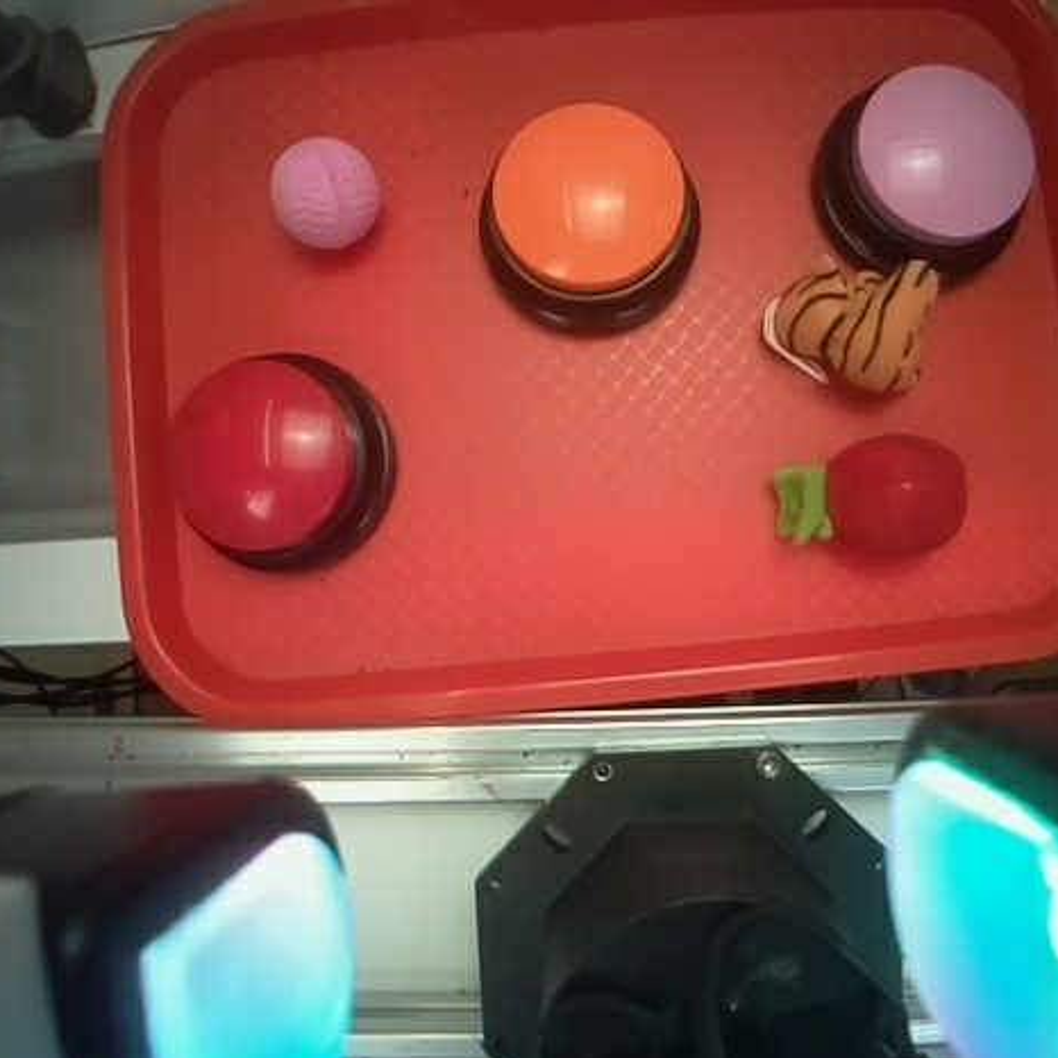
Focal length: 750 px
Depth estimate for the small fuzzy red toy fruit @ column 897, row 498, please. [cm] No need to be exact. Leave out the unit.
27
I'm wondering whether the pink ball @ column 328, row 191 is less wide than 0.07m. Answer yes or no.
yes
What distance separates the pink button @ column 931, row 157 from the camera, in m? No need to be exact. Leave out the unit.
0.27
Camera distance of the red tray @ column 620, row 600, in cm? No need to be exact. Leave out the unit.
30
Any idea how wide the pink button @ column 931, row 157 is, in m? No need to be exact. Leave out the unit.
0.07
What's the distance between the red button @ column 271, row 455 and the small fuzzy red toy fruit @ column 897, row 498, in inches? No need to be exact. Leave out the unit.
9
